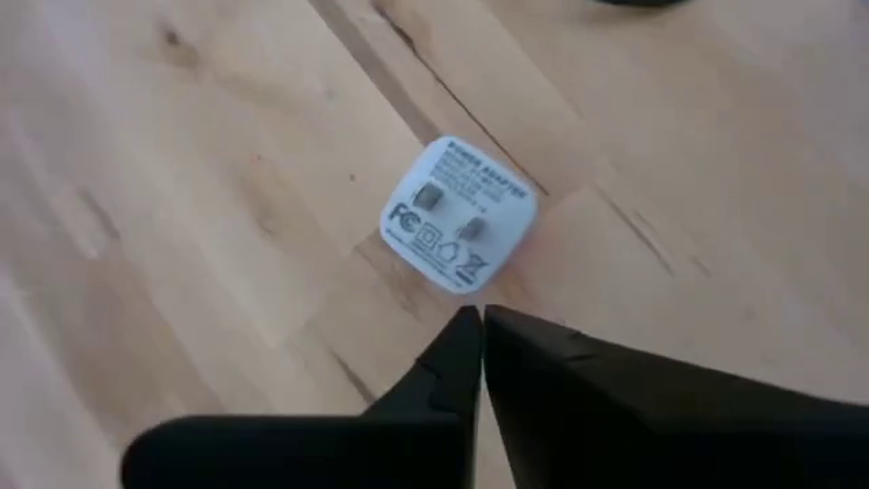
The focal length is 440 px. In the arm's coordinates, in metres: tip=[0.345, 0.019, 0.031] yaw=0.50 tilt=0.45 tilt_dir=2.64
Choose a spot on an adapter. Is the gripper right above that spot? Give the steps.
Adapter: pixel (460, 231)
Spot straight below the gripper: (496, 306)
Error right in the image ≈ -0.011 m
Error up in the image ≈ 0.024 m
Image right, in the arm's axes = (cos(yaw), sin(yaw)) = (cos(0.50), sin(0.50)) = (0.878, 0.479)
Image up, in the arm's axes = (-sin(yaw), cos(yaw)) = (-0.479, 0.878)
Move = error right * image right + error up * image up = -0.011 * (0.878, 0.479) + 0.024 * (-0.479, 0.878) = (-0.021, 0.016) m
Goal = tip + move = (0.345, 0.019) + (-0.021, 0.016) = (0.324, 0.035) m
Distance to move = sqrt((-0.021)^2 + 0.016^2) = 0.026 m
Lined up (within 0.02 m)? 0.026 >= 0.02, so no
